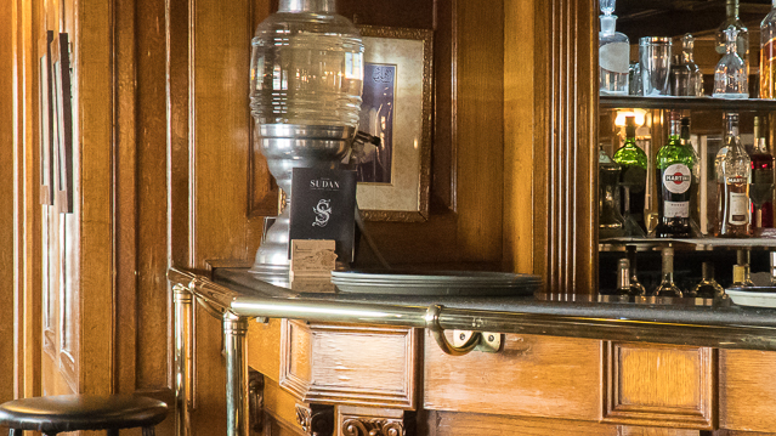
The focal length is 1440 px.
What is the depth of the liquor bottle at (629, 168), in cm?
442.2
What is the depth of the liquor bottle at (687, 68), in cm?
437.9
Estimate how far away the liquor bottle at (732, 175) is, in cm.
448.0
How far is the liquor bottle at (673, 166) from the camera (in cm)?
442.0
